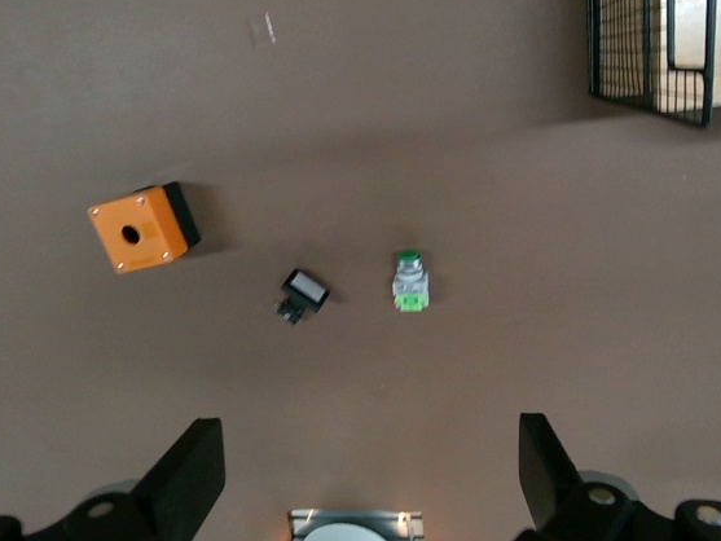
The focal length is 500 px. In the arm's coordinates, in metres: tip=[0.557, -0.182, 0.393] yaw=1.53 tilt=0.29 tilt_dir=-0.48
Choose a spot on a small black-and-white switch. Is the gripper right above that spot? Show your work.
Small black-and-white switch: at (302, 295)
Where the gripper would land: (443, 167)
Error right in the image: about -0.157 m
Error up in the image: about -0.143 m
Image right, in the arm's axes = (cos(yaw), sin(yaw)) = (cos(1.53), sin(1.53)) = (0.041, 0.999)
Image up, in the arm's axes = (-sin(yaw), cos(yaw)) = (-0.999, 0.041)
Move = error right * image right + error up * image up = -0.157 * (0.041, 0.999) + (-0.143) * (-0.999, 0.041) = (0.136, -0.163) m
Target = tip + move = (0.557, -0.182) + (0.136, -0.163) = (0.693, -0.345) m
Length of the move = sqrt(0.136^2 + (-0.163)^2) = 0.212 m
Lined up (within 0.02 m)? 0.212 >= 0.02, so no
